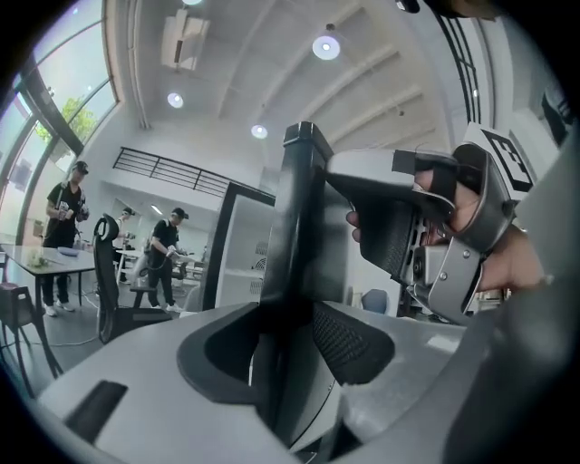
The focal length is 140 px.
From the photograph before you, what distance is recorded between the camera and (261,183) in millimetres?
5695

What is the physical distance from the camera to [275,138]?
17.652 feet

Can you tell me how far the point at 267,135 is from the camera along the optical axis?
5.251 m

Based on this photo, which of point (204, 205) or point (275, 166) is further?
point (275, 166)

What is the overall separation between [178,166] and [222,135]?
207.6 cm

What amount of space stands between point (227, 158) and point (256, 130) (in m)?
1.525

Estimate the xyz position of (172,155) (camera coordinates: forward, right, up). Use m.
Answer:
(3.424, -3.930, 2.647)

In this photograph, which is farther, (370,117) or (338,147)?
(338,147)

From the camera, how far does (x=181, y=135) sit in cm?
351.4

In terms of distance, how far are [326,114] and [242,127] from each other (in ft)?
11.218

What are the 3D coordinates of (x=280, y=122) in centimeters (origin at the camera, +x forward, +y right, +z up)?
(461.6, -33.8, 445.4)

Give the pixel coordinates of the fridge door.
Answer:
[304, 227]

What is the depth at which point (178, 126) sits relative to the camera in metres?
3.405

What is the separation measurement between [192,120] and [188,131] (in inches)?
23.13

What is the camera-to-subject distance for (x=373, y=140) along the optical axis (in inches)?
177.99

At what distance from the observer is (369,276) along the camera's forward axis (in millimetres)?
2068

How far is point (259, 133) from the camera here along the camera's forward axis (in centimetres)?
390.7
